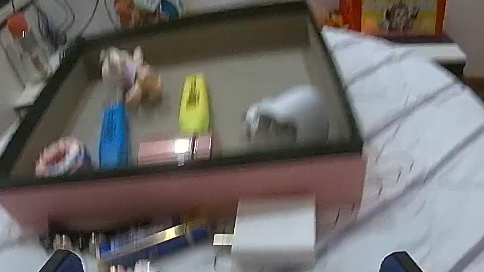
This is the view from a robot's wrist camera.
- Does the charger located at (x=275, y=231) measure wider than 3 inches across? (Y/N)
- N
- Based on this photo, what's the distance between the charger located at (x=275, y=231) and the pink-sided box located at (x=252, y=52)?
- Roughly 9.8 inches
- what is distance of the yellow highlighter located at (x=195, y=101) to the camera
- Roughly 12.9 inches
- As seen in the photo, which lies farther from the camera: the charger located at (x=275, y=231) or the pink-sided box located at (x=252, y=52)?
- The pink-sided box
